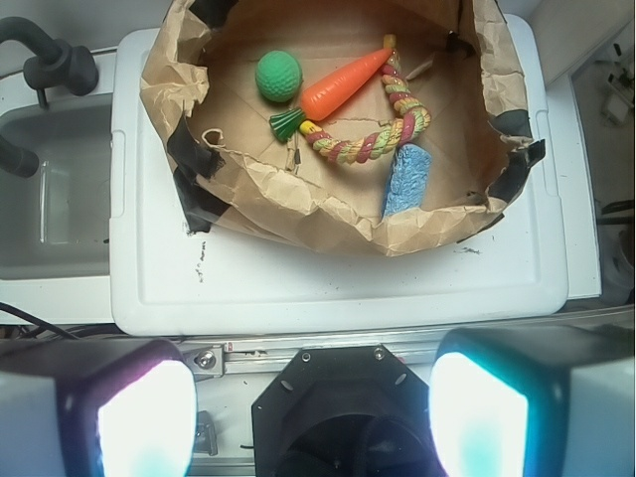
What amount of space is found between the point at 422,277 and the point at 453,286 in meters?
0.03

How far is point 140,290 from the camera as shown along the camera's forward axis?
0.29m

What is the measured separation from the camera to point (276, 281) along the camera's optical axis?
0.28 meters

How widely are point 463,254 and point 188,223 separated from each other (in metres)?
0.24

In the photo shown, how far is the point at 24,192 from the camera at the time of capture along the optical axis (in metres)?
0.31

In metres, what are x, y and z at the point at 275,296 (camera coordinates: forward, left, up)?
(0.283, 0.023, -0.046)

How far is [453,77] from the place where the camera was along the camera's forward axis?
0.29 m

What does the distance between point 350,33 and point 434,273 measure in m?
0.23

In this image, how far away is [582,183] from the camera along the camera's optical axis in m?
0.29

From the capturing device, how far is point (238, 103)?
0.29 meters

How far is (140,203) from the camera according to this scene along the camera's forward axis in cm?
29.2

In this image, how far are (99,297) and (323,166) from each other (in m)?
0.24

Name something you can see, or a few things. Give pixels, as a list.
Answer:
- blue sponge (405,179)

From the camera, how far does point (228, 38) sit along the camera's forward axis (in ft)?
0.97

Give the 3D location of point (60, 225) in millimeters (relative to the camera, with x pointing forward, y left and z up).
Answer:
(311, 240, 18)
